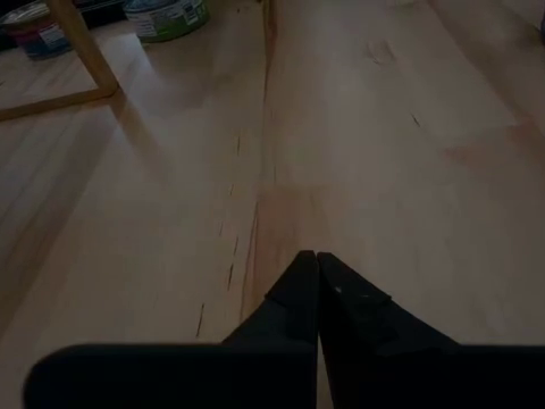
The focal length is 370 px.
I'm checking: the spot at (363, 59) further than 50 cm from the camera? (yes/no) no
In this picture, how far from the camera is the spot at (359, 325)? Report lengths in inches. 2.5 in
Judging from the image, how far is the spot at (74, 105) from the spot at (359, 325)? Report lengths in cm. 33.2 cm
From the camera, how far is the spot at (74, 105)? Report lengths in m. 0.319 m
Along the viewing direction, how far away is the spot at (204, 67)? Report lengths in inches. 12.2 in
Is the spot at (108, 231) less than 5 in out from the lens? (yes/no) no
